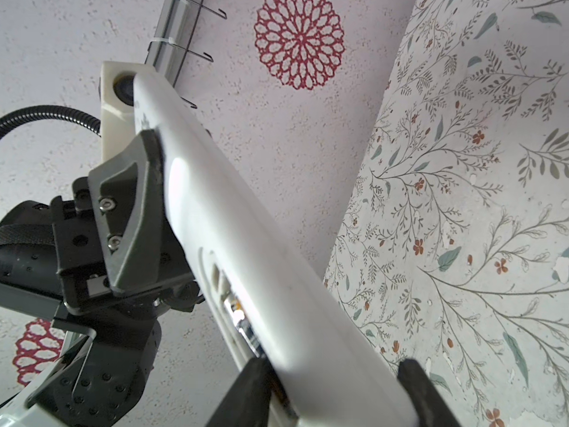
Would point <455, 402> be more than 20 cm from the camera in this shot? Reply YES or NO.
YES
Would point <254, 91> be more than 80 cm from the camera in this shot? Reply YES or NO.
NO
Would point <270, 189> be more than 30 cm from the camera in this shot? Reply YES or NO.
YES
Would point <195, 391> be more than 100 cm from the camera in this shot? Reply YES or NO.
NO
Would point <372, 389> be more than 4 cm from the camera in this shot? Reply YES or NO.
YES
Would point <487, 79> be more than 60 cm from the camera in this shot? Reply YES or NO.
NO
